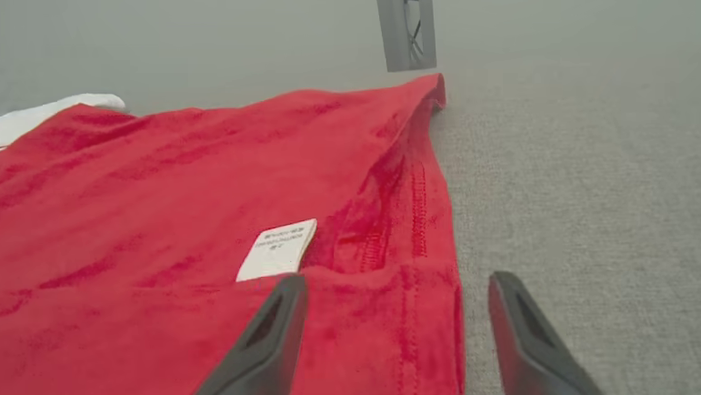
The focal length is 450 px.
Prompt: Estimate depth: the hem at (436, 319). I need it in cm. Tell me briefly.
Response: Around 13.6 centimetres.

Prompt: Estimate depth: the surface at (469, 128). I need it in cm. Tell me briefly.
Response: Around 25.3 centimetres.

Prompt: Estimate depth: the surface at (433, 111). I need it in cm. Tell me briefly.
Response: Around 27.9 centimetres.

Prompt: Estimate depth: the surface at (441, 296). I need it in cm. Tell me briefly.
Response: Around 14.2 centimetres.

Prompt: Estimate depth: the surface at (360, 336). I need it in cm. Tell me briefly.
Response: Around 13.8 centimetres.

Prompt: Estimate depth: the surface at (496, 131). I need it in cm. Tell me briefly.
Response: Around 24.6 centimetres.

Prompt: Taking depth into account, what's the distance between the hem at (436, 319) and the surface at (441, 296)? I need it in cm. Tell me briefly.
Response: Close to 0.9 centimetres.

Prompt: I'd like the distance from the camera to the surface at (576, 15). I need it in cm. Answer in a sentence.
Response: The depth is 58.7 centimetres.

